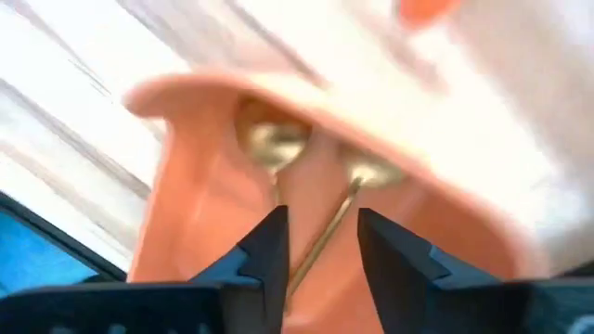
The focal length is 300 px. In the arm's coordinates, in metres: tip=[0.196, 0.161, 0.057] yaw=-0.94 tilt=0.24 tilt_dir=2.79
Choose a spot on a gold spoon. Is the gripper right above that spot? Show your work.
Gold spoon: pixel (372, 173)
Where the gripper would land: (345, 144)
Error right in the picture ≈ 0.017 m
Error up in the picture ≈ -0.016 m
Picture right, in the arm's axes = (cos(yaw), sin(yaw)) = (cos(-0.94), sin(-0.94)) = (0.590, -0.808)
Picture up, in the arm's axes = (-sin(yaw), cos(yaw)) = (0.808, 0.590)
Move = error right · picture right + error up · picture up = 0.017 · (0.590, -0.808) + (-0.016) · (0.808, 0.590) = (-0.003, -0.023) m
Target = tip + move = (0.196, 0.161) + (-0.003, -0.023) = (0.193, 0.138) m
Length of the move = √((-0.003)² + (-0.023)²) = 0.023 m
Lined up (within 0.02 m)? 0.023 ≥ 0.02, so no
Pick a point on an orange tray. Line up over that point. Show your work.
Orange tray: pixel (211, 200)
Where the gripper would land: (345, 144)
Error right in the picture ≈ -0.085 m
Error up in the picture ≈ -0.045 m
Picture right, in the arm's axes = (cos(yaw), sin(yaw)) = (cos(-0.94), sin(-0.94)) = (0.590, -0.808)
Picture up, in the arm's axes = (-sin(yaw), cos(yaw)) = (0.808, 0.590)
Move = error right · picture right + error up · picture up = -0.085 · (0.590, -0.808) + (-0.045) · (0.808, 0.590) = (-0.087, 0.042) m
Target = tip + move = (0.196, 0.161) + (-0.087, 0.042) = (0.109, 0.203) m
Length of the move = √((-0.087)² + 0.042²) = 0.097 m
Already lined up (within 0.02 m)? 0.097 ≥ 0.02, so no
